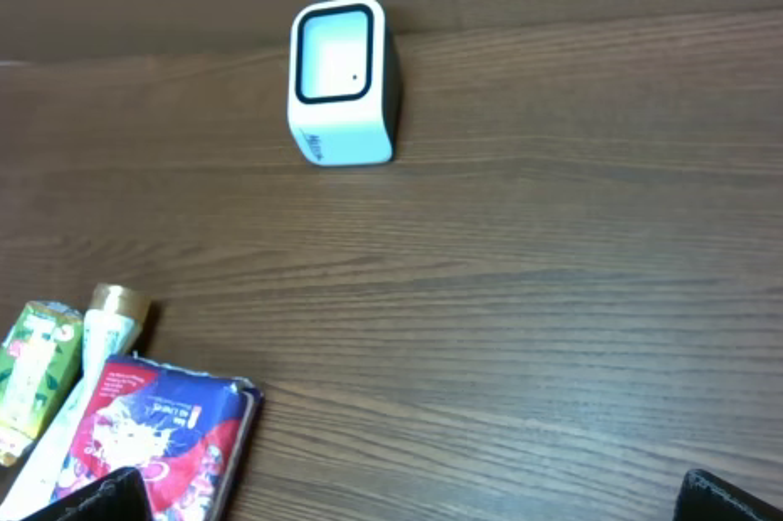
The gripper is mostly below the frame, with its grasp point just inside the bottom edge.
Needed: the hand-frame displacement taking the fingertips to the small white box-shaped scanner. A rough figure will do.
Left by 58 mm, up by 35 mm and forward by 421 mm.
